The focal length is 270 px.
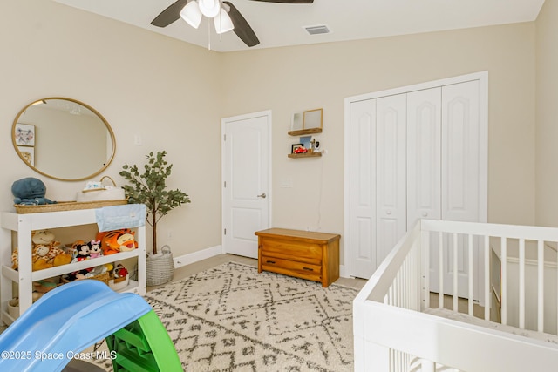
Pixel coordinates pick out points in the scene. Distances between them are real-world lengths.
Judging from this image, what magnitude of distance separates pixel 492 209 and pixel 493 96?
100cm

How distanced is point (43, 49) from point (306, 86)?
2.63 metres

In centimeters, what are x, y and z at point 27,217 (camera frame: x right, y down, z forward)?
(-181, 23, 197)

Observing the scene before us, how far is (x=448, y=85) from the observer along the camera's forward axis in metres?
2.58

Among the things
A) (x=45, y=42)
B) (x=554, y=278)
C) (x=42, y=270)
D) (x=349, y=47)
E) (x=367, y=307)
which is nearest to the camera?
(x=367, y=307)

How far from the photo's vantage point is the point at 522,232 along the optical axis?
1.48m

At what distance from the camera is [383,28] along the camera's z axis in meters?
2.73

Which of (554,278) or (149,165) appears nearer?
(554,278)

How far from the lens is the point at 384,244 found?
2.92 m

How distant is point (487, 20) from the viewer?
7.69ft

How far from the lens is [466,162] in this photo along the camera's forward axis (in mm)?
2512

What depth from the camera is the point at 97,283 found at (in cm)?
106

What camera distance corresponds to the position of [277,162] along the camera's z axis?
3.66 m

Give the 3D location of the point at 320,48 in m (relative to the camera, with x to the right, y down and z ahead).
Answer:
(0.50, -1.66, 3.30)

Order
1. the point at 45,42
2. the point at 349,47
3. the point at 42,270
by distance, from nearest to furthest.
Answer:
the point at 42,270 < the point at 45,42 < the point at 349,47

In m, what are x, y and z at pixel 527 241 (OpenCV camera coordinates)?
(1.87, 0.42, 2.05)

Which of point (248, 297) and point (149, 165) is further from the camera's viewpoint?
point (149, 165)

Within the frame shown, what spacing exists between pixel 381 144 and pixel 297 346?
6.94 feet

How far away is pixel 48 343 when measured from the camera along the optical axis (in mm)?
669

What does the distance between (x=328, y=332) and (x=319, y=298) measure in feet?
1.96

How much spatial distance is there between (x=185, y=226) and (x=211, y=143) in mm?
1252

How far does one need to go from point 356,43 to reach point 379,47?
0.89ft

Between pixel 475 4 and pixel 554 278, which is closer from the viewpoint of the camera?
pixel 554 278
